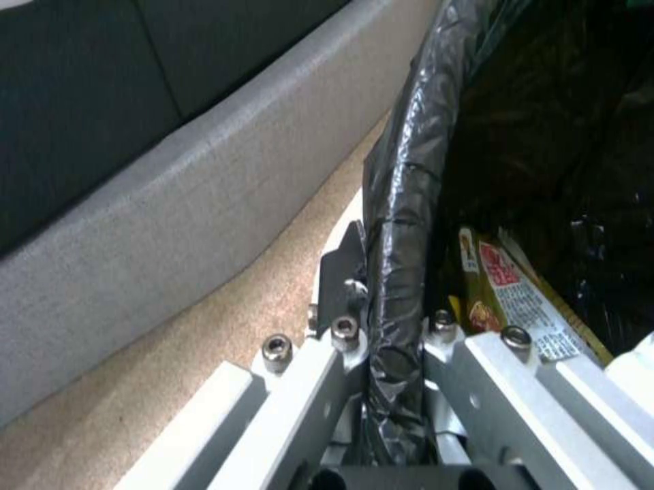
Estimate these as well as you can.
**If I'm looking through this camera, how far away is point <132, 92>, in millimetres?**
328

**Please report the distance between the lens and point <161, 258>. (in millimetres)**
403

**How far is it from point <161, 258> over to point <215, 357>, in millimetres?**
115

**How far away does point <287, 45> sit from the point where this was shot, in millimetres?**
442

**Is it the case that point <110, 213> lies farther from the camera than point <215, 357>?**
no

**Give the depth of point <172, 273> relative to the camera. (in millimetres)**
424

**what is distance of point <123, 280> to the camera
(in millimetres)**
389

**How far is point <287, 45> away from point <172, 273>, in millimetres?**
269

